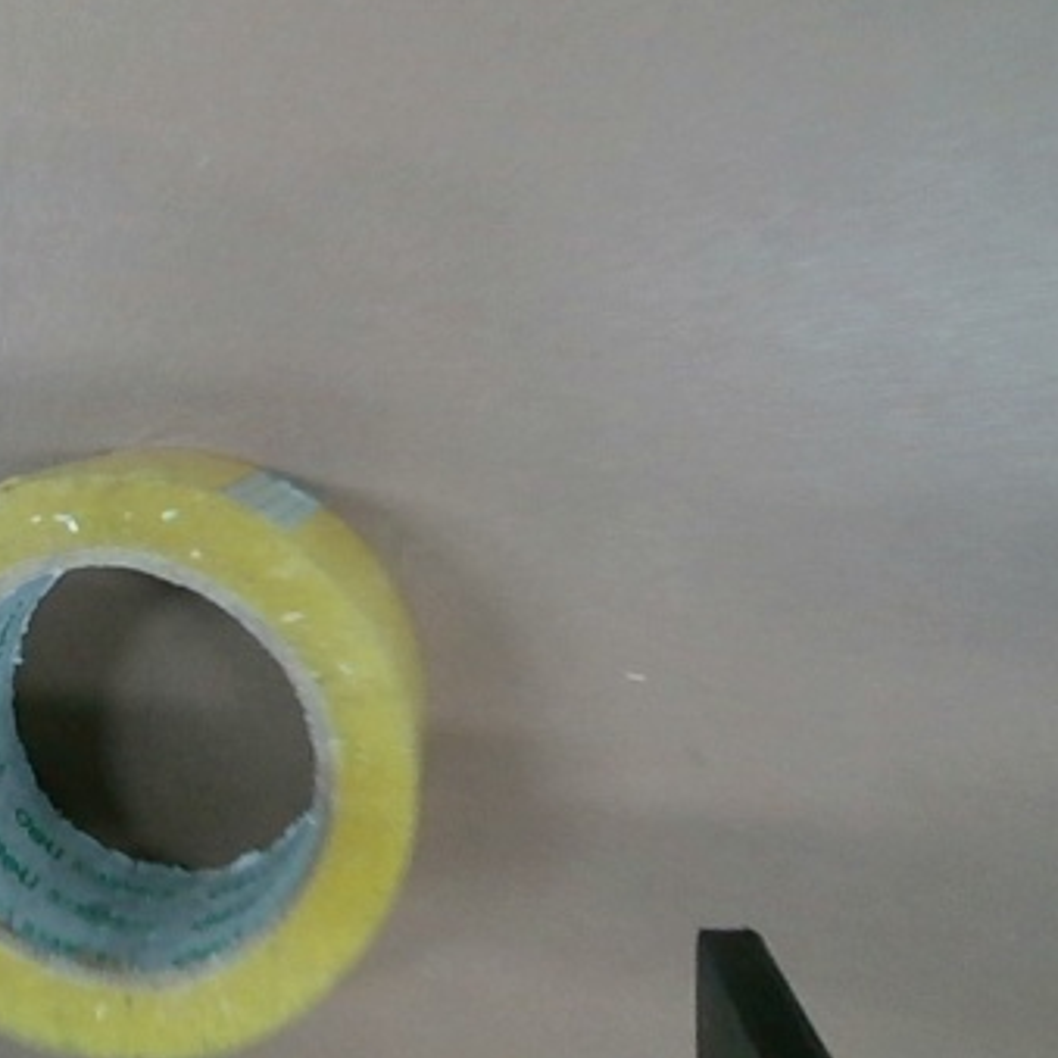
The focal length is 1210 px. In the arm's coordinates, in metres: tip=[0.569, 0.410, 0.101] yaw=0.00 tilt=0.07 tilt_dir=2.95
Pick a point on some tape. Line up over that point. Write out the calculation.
Tape: pixel (126, 1000)
Where the gripper would land: (380, 813)
Offset right in the image: about -0.048 m
Offset up in the image: about -0.035 m
Image right, in the arm's axes = (cos(yaw), sin(yaw)) = (cos(0.00), sin(0.00)) = (1.000, 0.000)
Image up, in the arm's axes = (-sin(yaw), cos(yaw)) = (0.000, 1.000)
Move = offset right * image right + offset up * image up = -0.048 * (1.000, 0.000) + (-0.035) * (0.000, 1.000) = (-0.048, -0.035) m
New position = tip + move = (0.569, 0.410) + (-0.048, -0.035) = (0.521, 0.375) m
Length of the move = sqrt((-0.048)^2 + (-0.035)^2) = 0.059 m
Lined up to begin with (within 0.02 m)? 0.059 >= 0.02, so no
